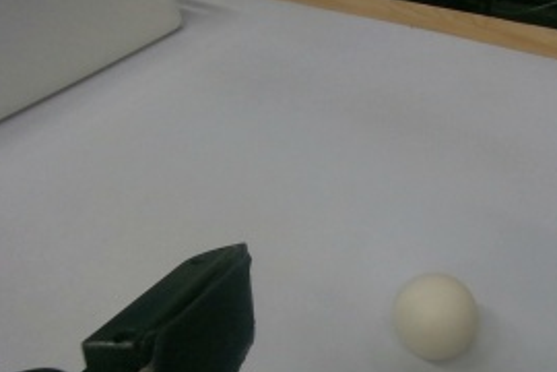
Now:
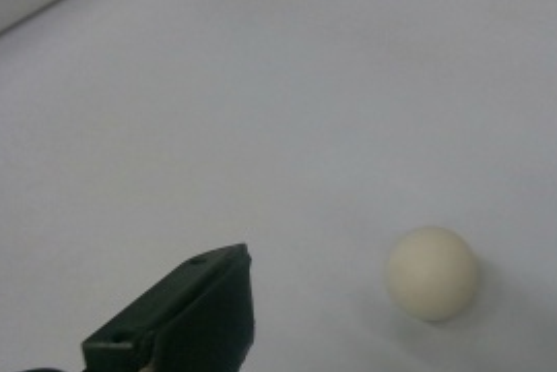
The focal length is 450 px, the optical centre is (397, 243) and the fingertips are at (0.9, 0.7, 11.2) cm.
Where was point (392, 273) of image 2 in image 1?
[399, 314]
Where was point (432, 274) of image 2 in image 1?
[439, 313]
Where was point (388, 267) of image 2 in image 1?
[395, 310]
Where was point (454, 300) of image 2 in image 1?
[457, 341]
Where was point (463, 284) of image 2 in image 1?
[465, 326]
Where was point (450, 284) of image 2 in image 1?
[454, 324]
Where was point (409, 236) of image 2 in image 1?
[415, 281]
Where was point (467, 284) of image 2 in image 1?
[469, 326]
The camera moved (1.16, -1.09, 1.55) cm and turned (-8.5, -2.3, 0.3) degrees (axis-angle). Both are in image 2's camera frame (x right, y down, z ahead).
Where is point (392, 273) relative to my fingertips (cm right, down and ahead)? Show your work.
Match in image 1: (399, 314)
Lens distortion: small
Corrected for the turn = (399, 314) rotated by (8.5, 2.3, -0.3) degrees = (417, 247)
Shift in y = 247 - 273 = -26 px
Pixels from centre = 247 - 243 = 4 px
Depth = (focal length * move down - pixels from centre * move ahead) / shift = (450 * (-1.09) - 4 * 1.55) / (-26) = (-490.5 - 6.2) / (-26) = -496.7 / (-26) = 19.1 cm
Right of the camera = (x - centre x) * depth / focal length = (392 - 397) * 19.1 / 450 = -0.2 cm
Down from the camera = (y - centre y) * depth / focal length = (273 - 243) * 19.1 / 450 = 1.3 cm
From the fingertips = (right, down, depth) - fingertips = (-0.2, 1.3, 19.1) - (0.9, 0.7, 11.2) = (-1.1, 0.6, 7.9) cm
Between the fingers? no
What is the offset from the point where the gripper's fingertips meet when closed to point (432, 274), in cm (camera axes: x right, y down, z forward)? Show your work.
Match in image 1: (439, 313)
Lens distortion: small
Corrected for the turn = (439, 313) rotated by (8.5, 2.3, -0.3) degrees = (457, 246)
Shift in y = 246 - 274 = -28 px
Pixels from centre = 246 - 243 = 3 px
Depth = (focal length * move down - pixels from centre * move ahead) / shift = (450 * (-1.09) - 3 * 1.55) / (-28) = (-490.5 - 4.65) / (-28) = -495.15 / (-28) = 17.7 cm
Right of the camera = (x - centre x) * depth / focal length = (432 - 397) * 17.7 / 450 = 1.4 cm
Down from the camera = (y - centre y) * depth / focal length = (274 - 243) * 17.7 / 450 = 1.2 cm
From the fingertips = (right, down, depth) - fingertips = (1.4, 1.2, 17.7) - (0.9, 0.7, 11.2) = (0.5, 0.5, 6.5) cm
Between the fingers? no
